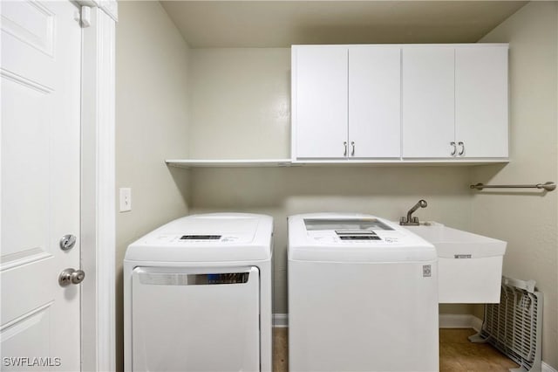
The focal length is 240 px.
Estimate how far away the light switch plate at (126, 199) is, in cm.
118.5
